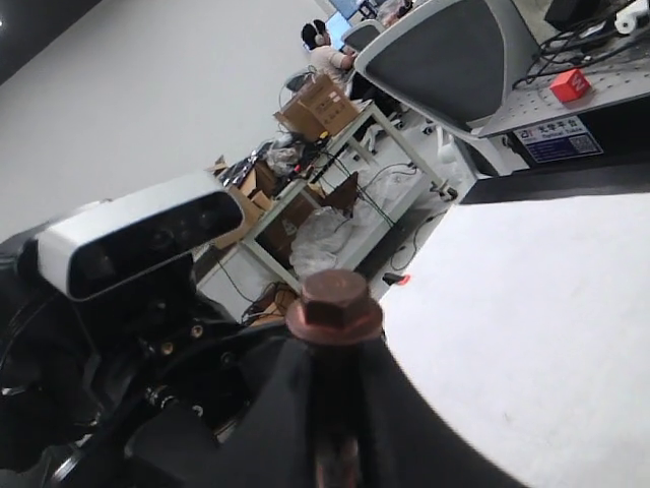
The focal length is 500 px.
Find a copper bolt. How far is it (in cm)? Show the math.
Pixel: (335, 312)
Opposite edges: (289, 307), (380, 307)
Apparent span = 380 - 289 = 91 px
Actual span ≈ 1.9 cm
Depth = focal length × actual span / apparent span = 500 × 1.9 / 91 = 10.4 cm
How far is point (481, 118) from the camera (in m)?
1.388
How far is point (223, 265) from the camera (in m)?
2.790
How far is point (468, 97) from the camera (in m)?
1.343
